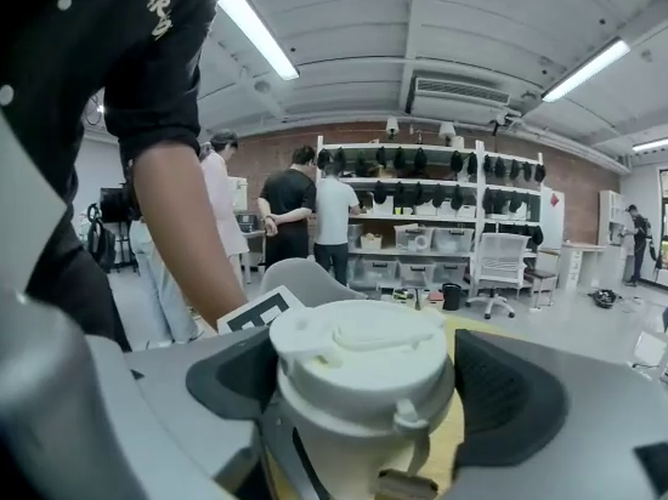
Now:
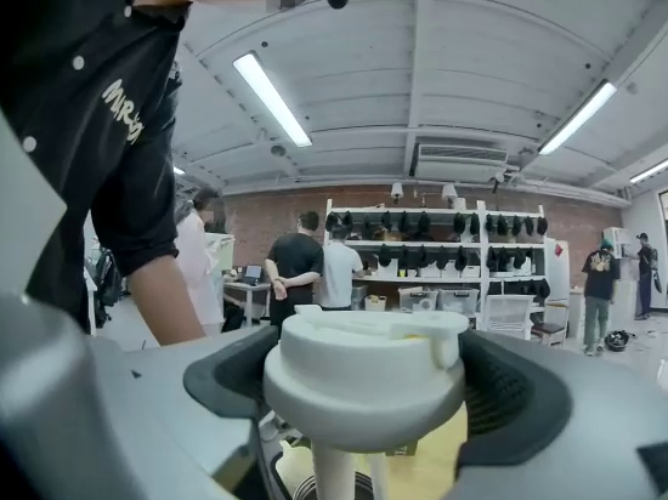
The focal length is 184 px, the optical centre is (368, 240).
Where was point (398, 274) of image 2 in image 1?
[394, 212]
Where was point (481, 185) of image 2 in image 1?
[481, 126]
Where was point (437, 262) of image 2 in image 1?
[433, 200]
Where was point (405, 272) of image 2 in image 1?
[400, 210]
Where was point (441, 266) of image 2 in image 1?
[437, 204]
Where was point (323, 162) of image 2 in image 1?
[312, 98]
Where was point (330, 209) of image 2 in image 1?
[322, 146]
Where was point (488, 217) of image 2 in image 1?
[487, 158]
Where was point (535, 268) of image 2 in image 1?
[530, 214]
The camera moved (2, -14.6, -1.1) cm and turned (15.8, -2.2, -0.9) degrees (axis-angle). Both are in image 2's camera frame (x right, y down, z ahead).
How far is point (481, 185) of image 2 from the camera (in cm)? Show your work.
In image 1: (481, 126)
Lens distortion: too large to triangulate
Depth by eye ≈ 278.0 cm
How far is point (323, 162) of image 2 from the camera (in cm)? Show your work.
In image 1: (312, 98)
Lens distortion: too large to triangulate
Depth by eye ≈ 313.5 cm
